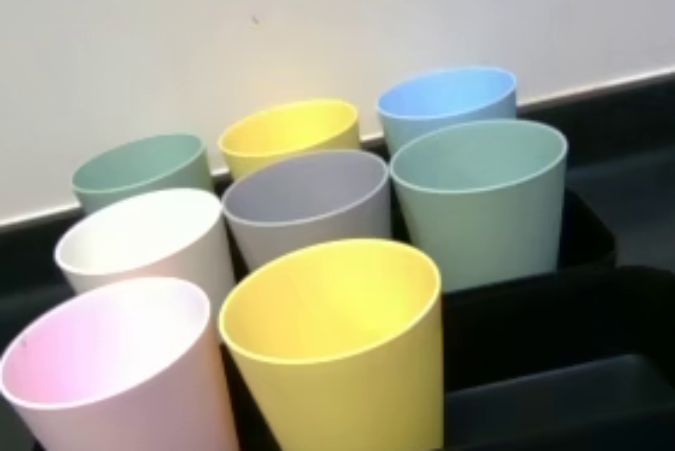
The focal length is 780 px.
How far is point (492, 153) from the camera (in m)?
0.370
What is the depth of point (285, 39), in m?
0.478
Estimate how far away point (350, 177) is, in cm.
37.7
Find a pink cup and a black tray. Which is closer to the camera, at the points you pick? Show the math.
Pink cup: at (126, 389), depth ≈ 24.5 cm
Black tray: at (603, 367), depth ≈ 34.3 cm
Compare the depths: 24.5 < 34.3
Closer: pink cup
